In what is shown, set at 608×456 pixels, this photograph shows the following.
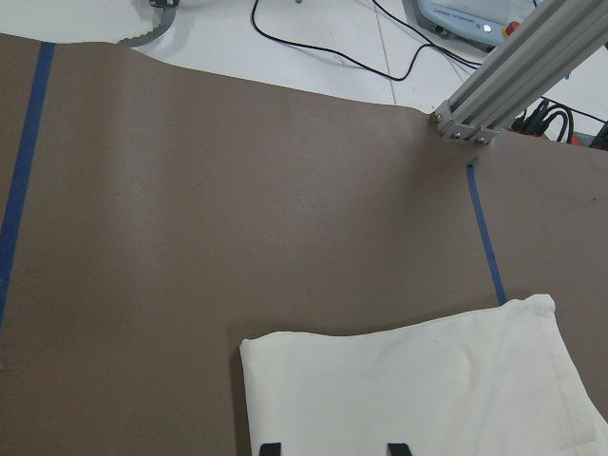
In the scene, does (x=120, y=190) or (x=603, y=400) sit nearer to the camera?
(x=120, y=190)

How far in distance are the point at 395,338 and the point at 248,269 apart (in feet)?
0.43

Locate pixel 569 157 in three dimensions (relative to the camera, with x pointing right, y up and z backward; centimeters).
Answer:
(32.7, 9.1, -54.4)

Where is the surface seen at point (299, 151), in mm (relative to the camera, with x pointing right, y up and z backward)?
(-4, 71, -397)

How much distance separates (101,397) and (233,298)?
0.338 ft

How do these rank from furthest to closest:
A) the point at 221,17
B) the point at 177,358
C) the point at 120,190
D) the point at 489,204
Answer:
the point at 221,17 > the point at 489,204 > the point at 120,190 > the point at 177,358

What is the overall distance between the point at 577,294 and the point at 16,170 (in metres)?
0.51

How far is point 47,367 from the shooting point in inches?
10.32

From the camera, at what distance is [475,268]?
1.360 feet

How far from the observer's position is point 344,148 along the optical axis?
41.7 cm

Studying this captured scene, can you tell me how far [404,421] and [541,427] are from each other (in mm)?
133

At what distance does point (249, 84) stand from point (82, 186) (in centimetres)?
17.6

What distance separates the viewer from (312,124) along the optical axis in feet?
1.36

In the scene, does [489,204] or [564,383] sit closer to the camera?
[564,383]

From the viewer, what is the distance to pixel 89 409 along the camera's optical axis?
26.1cm

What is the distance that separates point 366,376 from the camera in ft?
1.08

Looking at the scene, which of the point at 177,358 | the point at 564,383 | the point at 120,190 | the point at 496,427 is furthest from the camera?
the point at 564,383

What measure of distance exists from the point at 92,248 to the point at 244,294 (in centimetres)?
10.8

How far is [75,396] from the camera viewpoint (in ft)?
0.86

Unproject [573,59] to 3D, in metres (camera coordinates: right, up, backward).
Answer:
(0.231, 0.148, -0.379)

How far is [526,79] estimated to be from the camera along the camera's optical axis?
397 millimetres

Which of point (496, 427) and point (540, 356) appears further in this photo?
point (540, 356)

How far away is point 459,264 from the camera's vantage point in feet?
1.34
